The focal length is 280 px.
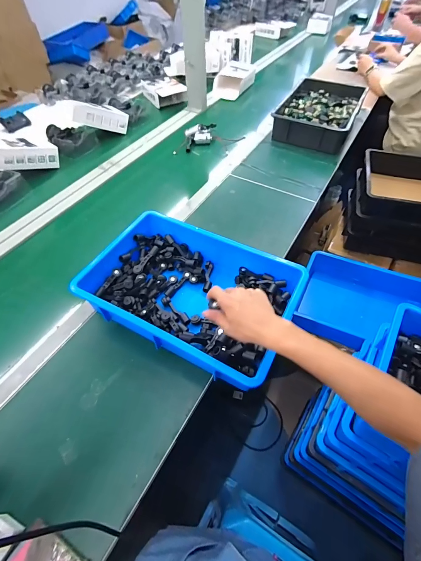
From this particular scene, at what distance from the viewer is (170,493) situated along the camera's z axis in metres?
0.92

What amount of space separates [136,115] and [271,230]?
79.8cm

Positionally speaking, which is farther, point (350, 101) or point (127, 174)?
point (350, 101)

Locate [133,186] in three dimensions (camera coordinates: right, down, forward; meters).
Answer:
(-0.257, -0.314, 0.933)

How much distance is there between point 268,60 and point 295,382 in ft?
5.74

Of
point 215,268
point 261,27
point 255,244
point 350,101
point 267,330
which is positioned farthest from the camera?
point 261,27

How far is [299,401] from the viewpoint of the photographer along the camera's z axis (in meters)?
1.17

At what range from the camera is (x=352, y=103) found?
3.731ft

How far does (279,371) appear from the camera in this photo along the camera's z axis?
48.86 inches

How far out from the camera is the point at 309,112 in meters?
1.10

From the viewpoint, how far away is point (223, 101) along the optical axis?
1.36 m

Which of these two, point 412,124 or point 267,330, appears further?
point 412,124

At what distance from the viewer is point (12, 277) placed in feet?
2.27

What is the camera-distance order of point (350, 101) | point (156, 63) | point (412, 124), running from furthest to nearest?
point (156, 63) → point (412, 124) → point (350, 101)

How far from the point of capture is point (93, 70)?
147.6 centimetres

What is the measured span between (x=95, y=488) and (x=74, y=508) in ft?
0.11

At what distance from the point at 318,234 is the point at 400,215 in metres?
0.49

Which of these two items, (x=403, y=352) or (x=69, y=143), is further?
(x=69, y=143)

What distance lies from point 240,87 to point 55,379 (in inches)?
56.11

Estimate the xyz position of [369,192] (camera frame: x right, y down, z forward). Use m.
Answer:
(0.501, -0.277, 0.882)

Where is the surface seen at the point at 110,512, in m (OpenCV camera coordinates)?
(-0.145, 0.339, 0.408)

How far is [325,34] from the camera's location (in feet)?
6.73

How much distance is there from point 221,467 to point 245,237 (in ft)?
2.83
